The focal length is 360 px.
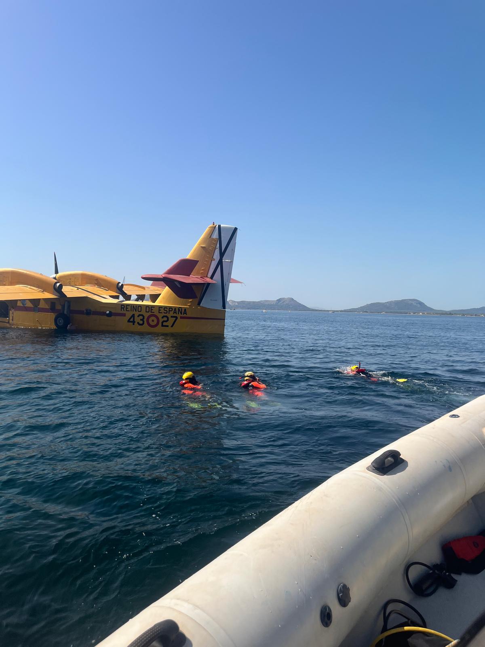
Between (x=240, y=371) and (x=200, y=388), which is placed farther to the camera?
(x=240, y=371)

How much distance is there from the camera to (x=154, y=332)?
30.9 metres

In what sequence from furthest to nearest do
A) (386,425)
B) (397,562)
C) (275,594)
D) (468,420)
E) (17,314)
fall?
(17,314) → (386,425) → (468,420) → (397,562) → (275,594)

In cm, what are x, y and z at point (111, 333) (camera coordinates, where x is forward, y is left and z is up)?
(3097, 1141, -86)

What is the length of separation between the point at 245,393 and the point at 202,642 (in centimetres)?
1173

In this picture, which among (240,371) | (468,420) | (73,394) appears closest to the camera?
(468,420)

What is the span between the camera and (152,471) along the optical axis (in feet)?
24.6

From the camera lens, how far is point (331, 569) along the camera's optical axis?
9.55 ft

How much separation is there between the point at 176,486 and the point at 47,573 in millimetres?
2562

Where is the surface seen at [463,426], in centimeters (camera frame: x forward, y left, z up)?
(488, -303, -142)

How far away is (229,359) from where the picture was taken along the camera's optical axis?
861 inches

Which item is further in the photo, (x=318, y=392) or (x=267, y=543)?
(x=318, y=392)

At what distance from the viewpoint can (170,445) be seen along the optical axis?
8820 millimetres

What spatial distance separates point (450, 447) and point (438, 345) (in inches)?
1434

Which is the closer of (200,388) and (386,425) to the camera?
(386,425)

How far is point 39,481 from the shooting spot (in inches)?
270

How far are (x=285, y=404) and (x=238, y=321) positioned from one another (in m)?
65.0

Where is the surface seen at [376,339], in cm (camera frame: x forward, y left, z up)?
(4297, -1622, -188)

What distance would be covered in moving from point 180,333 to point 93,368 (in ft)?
45.5

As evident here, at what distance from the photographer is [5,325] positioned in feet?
104

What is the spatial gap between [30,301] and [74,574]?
103 ft

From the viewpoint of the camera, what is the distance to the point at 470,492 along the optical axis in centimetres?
436

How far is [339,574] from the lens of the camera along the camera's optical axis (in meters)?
2.93
